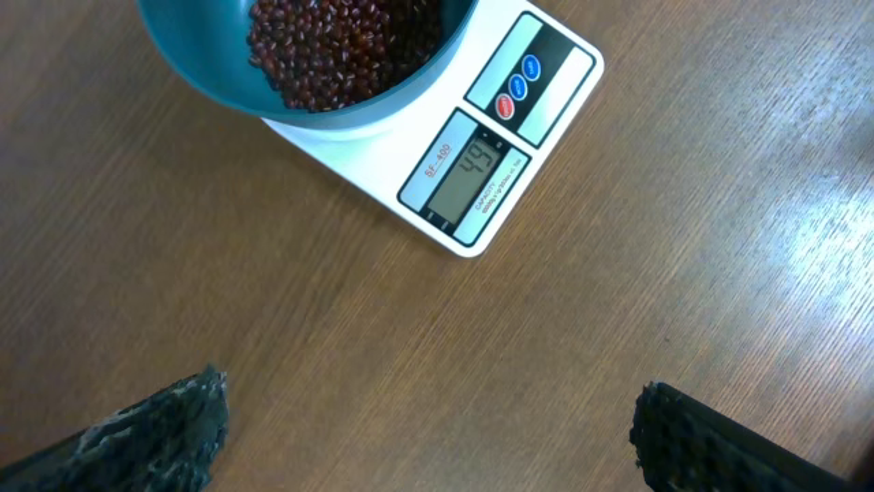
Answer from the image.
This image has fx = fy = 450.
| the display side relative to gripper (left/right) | Right |
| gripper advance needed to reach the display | 19.3 cm |
